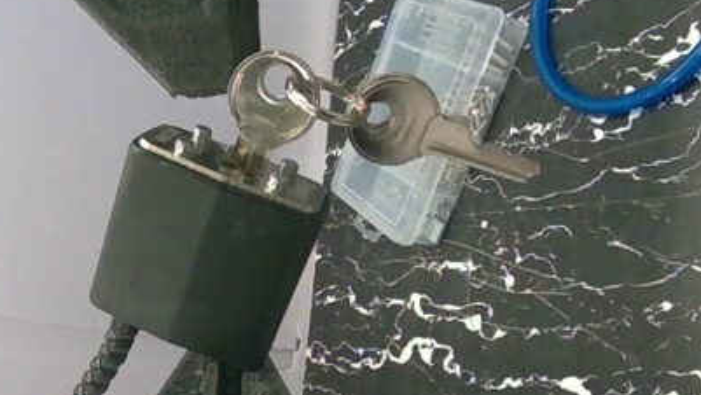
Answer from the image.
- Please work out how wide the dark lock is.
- 32 mm
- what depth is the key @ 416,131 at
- 128 mm
